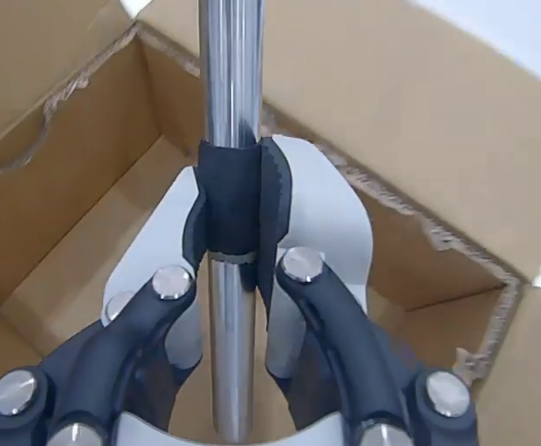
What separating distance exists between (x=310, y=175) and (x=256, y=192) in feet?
0.060

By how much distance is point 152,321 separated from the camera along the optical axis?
0.266ft

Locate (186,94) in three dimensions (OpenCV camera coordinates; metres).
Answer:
(-0.066, -0.094, 0.312)

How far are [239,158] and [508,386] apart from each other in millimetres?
204

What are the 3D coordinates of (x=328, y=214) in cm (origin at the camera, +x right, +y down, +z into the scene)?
(1.2, -0.1, 9.5)

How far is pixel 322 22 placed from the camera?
0.896 feet

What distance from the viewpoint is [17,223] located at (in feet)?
0.993

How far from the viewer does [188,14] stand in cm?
27.1

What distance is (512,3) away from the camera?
137.8 cm

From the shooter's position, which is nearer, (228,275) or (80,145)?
(228,275)

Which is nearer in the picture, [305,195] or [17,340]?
[305,195]

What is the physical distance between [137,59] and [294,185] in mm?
246

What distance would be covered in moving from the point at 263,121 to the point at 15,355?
24.5 cm

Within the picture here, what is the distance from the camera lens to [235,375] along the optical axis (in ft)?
0.508

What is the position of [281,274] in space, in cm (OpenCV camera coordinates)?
(0.2, 1.1, 8.6)

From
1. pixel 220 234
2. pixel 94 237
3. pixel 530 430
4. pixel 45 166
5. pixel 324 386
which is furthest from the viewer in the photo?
pixel 94 237

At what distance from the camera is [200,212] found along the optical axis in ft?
0.354

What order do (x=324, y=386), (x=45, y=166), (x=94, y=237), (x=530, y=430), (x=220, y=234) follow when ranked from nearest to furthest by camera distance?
(x=324, y=386) → (x=220, y=234) → (x=530, y=430) → (x=45, y=166) → (x=94, y=237)

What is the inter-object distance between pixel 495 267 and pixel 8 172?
0.300 m

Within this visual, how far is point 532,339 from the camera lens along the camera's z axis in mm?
239

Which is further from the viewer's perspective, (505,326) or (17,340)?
(17,340)

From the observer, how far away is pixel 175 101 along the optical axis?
1.091ft

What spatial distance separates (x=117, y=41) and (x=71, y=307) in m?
0.225
